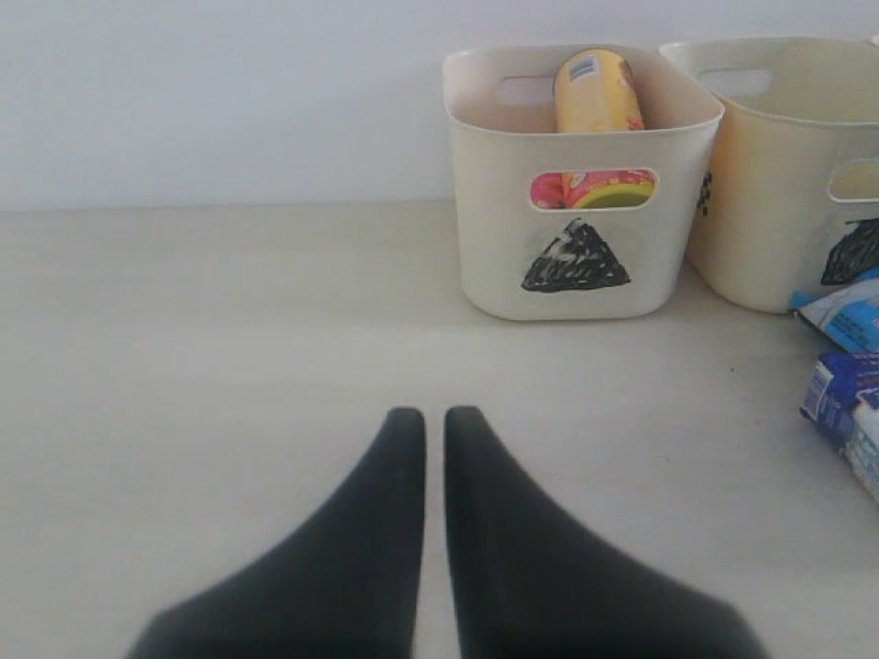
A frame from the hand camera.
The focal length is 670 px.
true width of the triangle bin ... 15.9 cm
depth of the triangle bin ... 43.8 cm
